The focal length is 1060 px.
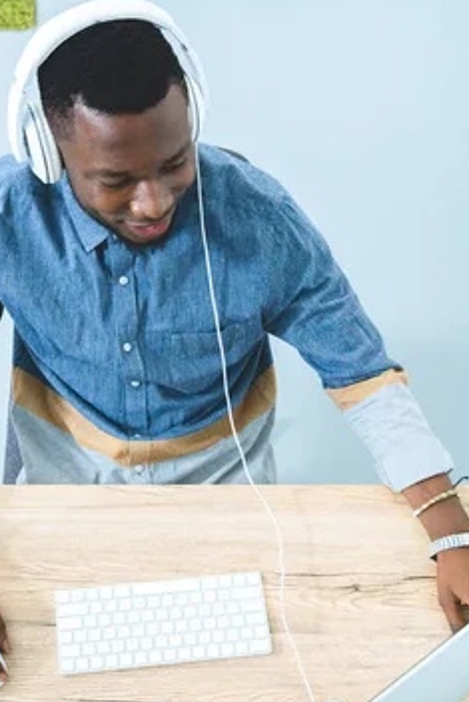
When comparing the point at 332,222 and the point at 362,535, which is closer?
the point at 362,535

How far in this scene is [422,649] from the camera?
1166 mm

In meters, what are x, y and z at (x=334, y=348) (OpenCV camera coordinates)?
(0.12, 0.00, 1.31)

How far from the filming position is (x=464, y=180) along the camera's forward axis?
8.27ft

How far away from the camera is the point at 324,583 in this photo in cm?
121

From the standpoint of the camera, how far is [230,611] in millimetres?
1164

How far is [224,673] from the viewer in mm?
1135

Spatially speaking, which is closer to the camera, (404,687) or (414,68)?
(404,687)

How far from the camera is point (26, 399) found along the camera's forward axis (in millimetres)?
1463

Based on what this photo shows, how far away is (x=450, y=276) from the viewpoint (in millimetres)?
2411

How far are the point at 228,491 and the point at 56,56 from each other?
0.53m

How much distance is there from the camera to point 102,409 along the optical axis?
4.63 ft

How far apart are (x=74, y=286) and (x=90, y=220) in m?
0.09

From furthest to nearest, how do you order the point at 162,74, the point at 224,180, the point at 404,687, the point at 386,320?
the point at 386,320 > the point at 224,180 > the point at 162,74 > the point at 404,687

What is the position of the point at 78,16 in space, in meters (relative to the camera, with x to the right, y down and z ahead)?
(-0.14, -0.31, 1.00)

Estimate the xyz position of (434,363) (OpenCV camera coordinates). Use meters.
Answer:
(0.43, 0.03, 2.31)

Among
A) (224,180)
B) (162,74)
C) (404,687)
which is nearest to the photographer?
(404,687)

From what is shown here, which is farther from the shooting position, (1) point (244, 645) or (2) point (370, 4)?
(2) point (370, 4)

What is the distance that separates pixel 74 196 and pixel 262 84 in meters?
1.53

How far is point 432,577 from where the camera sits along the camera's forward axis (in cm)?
122

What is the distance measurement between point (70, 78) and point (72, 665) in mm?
603

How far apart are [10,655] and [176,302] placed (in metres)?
0.44

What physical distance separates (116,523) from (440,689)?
0.58 m
